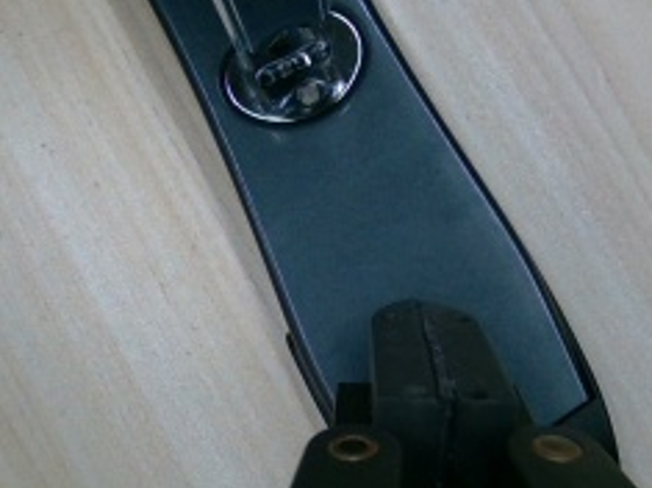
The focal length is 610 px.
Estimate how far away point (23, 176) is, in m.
0.132
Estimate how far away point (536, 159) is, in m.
0.130
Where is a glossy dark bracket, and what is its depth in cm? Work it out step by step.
Pixel: (381, 225)
Opposite edges: (261, 247), (457, 149)
Size in the image = √((457 − 261)² + (247 − 149)²) = 219 px
Real size ≈ 4.2 cm
Distance = focal length × real size / size in the image = 610 × 4.2 / 219 = 11.7 cm
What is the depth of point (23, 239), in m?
0.131
